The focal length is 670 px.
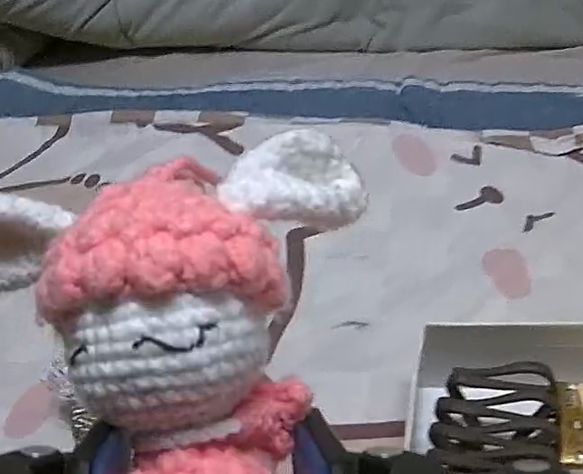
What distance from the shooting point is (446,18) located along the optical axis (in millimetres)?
671

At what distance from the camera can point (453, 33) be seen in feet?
2.204

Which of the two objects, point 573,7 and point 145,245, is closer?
point 145,245

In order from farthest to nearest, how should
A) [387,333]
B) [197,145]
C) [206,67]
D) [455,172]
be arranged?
[206,67] > [197,145] > [455,172] > [387,333]

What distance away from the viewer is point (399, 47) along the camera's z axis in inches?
26.94

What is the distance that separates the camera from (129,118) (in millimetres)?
572

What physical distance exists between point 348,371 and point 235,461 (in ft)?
0.890

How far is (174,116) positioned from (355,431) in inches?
13.02

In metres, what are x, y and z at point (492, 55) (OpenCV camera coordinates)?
(0.210, -0.186, 0.659)

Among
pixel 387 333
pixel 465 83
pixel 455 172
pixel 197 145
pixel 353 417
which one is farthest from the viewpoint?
pixel 465 83

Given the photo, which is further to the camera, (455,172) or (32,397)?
(455,172)

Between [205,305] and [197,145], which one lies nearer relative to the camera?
[205,305]

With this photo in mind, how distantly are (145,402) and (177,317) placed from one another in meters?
0.016

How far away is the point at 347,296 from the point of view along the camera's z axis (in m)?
0.419

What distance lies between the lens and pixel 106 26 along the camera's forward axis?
70.9 centimetres

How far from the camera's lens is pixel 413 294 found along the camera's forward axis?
0.415 metres

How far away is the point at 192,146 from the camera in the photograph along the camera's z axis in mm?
540

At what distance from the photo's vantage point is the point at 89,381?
111mm

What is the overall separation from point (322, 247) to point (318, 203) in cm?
31.9

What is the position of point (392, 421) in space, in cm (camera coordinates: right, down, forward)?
(5.6, 9.8, 35.1)

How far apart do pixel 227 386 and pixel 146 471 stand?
0.021m

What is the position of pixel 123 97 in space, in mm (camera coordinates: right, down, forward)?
(-162, -137, 635)

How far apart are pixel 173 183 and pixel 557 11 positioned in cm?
65.3
